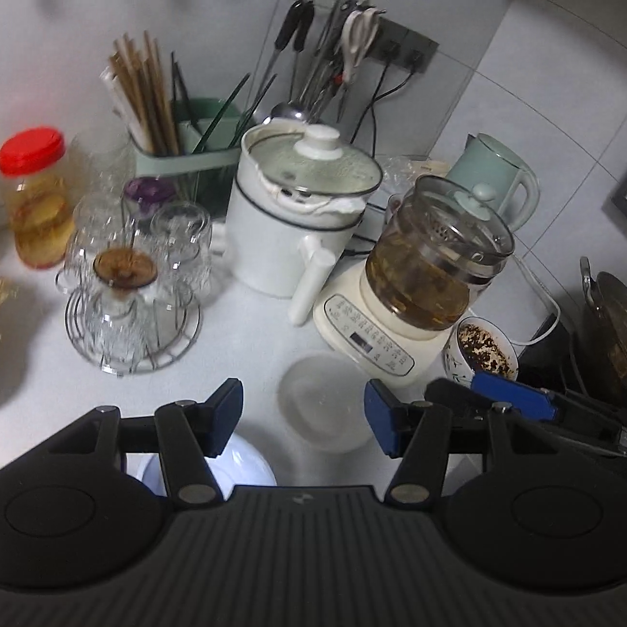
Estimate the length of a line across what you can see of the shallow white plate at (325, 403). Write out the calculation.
Physical size ≈ 11.5 cm
Edges: (318, 351), (326, 453)
Size in the image = √((326 − 318)² + (453 − 351)²) = 102 px
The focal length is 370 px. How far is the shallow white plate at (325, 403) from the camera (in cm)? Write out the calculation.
Distance from the camera = focal length × physical size ÷ size in the image = 370 × 11.5 ÷ 102 = 41.7 cm
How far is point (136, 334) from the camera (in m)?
0.319
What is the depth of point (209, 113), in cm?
46.5
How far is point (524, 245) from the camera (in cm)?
82.0
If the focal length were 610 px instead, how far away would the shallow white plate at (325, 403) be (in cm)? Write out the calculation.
Distance from the camera = focal length × physical size ÷ size in the image = 610 × 11.5 ÷ 102 = 68.8 cm
